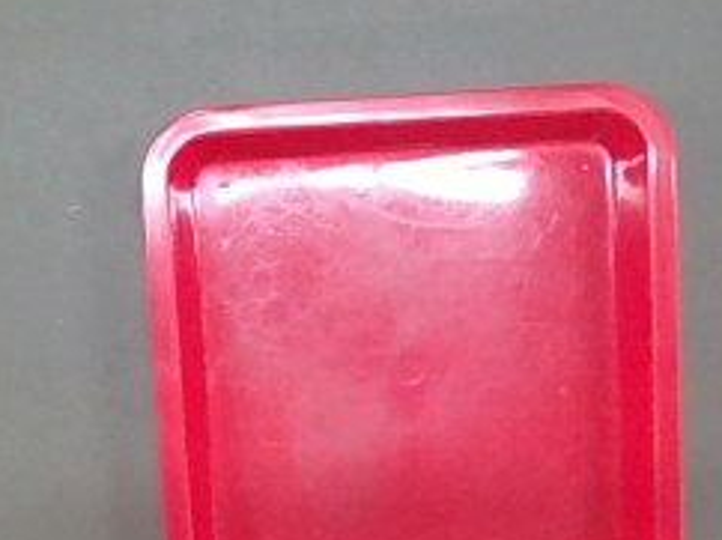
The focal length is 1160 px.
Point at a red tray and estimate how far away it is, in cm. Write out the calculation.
Pixel: (416, 293)
Opposite edges: (162, 433), (678, 404)
Apparent size = sqrt((678 - 162)^2 + (433 - 404)^2) = 517 px
Actual size ≈ 26.2 cm
Distance from the camera = focal length * actual size / apparent size = 1160 * 26.2 / 517 = 58.8 cm
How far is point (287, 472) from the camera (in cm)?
61.9
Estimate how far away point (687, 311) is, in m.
0.603
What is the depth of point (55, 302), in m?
0.614
